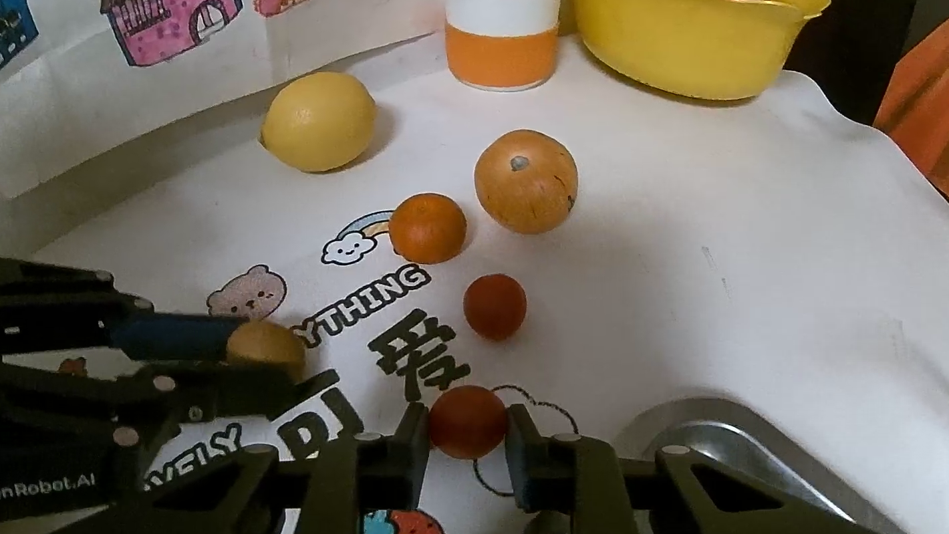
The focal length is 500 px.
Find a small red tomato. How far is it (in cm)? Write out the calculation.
Position in the image: (467, 422)
Endpoints: (468, 385), (468, 459)
Size in the image = 459 - 385 = 74 px
Actual size ≈ 2.1 cm
Depth = focal length × actual size / size in the image = 500 × 2.1 / 74 = 14.2 cm
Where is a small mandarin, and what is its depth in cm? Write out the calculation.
Position in the image: (428, 228)
Endpoints: (388, 228), (467, 228)
Size in the image = 467 - 388 = 79 px
Actual size ≈ 3.4 cm
Depth = focal length × actual size / size in the image = 500 × 3.4 / 79 = 21.5 cm
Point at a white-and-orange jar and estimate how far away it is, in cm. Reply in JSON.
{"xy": [501, 23], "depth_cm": 28.3}
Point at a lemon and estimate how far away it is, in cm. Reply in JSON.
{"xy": [319, 123], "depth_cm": 23.5}
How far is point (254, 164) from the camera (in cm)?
27.4
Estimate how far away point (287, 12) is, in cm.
24.6
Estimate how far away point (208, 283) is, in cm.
21.6
